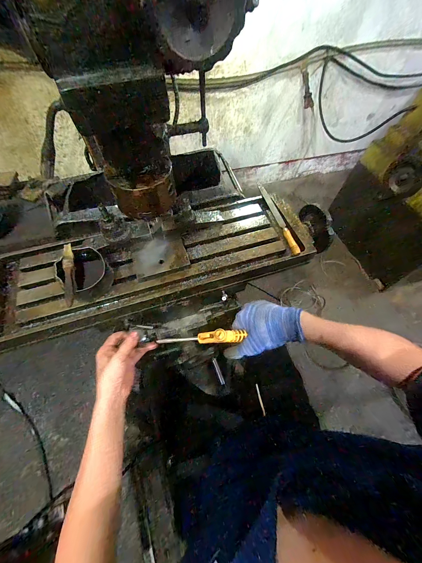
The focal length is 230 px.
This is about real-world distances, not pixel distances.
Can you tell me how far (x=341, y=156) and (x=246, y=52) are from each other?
1326 mm

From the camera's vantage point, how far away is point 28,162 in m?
1.398

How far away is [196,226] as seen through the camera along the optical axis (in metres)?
0.616

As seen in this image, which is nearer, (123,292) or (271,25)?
(123,292)

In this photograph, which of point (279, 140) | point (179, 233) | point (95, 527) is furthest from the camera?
point (279, 140)

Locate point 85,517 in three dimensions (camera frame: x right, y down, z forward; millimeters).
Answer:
(-158, 296, 286)

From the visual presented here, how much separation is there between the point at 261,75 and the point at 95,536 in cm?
197.0

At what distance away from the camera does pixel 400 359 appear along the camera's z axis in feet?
1.095

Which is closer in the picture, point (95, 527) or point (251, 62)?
point (95, 527)

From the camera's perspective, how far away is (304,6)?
1181 millimetres

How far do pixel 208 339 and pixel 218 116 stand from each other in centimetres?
162.3

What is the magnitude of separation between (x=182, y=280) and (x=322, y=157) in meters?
2.141

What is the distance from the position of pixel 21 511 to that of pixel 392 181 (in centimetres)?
221.1

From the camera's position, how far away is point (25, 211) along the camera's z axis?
123.5 cm

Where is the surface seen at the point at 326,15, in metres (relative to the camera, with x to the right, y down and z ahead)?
(0.621, -1.421, 1.218)

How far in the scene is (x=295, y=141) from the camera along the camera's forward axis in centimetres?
182.1

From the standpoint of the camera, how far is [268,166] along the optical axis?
1967 mm

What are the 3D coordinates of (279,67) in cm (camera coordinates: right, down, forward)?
(41.0, -127.7, 135.9)

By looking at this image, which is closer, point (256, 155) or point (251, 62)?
point (251, 62)

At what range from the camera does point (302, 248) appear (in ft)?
1.994

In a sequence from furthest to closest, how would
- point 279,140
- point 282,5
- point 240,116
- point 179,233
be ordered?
1. point 279,140
2. point 240,116
3. point 282,5
4. point 179,233

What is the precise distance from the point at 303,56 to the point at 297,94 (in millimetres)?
180

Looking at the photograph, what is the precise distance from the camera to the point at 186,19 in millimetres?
224
